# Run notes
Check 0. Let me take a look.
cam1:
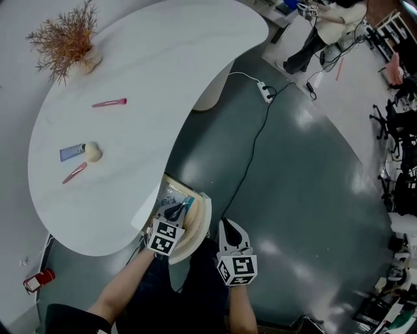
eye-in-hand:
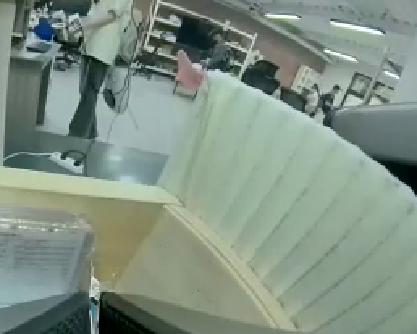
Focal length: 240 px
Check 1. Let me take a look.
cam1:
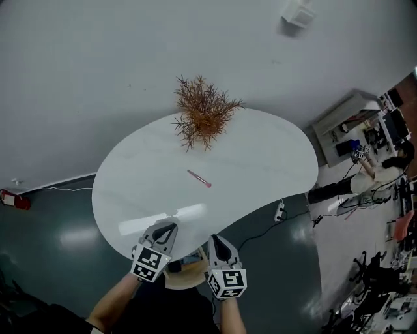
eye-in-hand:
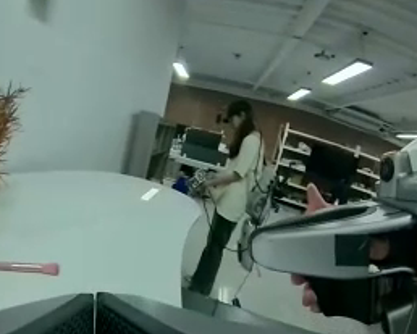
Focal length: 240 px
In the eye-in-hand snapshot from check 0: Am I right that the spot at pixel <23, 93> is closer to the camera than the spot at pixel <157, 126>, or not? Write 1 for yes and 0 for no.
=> 1
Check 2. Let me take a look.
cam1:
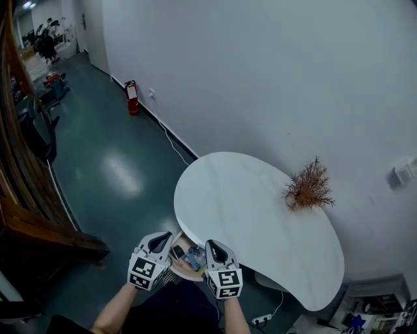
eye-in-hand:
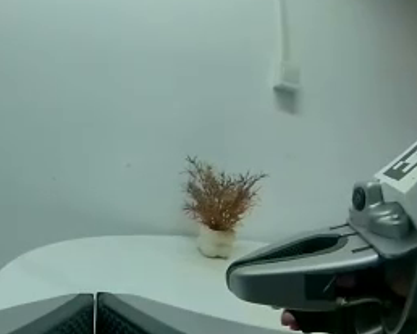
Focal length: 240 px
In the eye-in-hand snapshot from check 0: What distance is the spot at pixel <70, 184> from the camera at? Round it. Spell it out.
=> eleven centimetres
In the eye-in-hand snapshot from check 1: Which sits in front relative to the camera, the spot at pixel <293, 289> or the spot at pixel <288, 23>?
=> the spot at pixel <293, 289>
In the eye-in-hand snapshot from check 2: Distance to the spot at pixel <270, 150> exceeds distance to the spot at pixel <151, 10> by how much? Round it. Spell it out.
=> nineteen centimetres
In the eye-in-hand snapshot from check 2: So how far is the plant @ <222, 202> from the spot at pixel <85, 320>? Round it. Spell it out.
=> sixty-two centimetres
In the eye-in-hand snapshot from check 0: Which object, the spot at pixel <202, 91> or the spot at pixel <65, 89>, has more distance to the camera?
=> the spot at pixel <65, 89>
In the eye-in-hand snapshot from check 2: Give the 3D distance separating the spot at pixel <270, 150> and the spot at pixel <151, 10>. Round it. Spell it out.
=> sixty-three centimetres
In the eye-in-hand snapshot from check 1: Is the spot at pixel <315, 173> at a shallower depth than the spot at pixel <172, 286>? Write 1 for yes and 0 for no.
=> 0
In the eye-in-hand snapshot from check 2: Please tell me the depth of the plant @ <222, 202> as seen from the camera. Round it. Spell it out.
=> sixty-nine centimetres
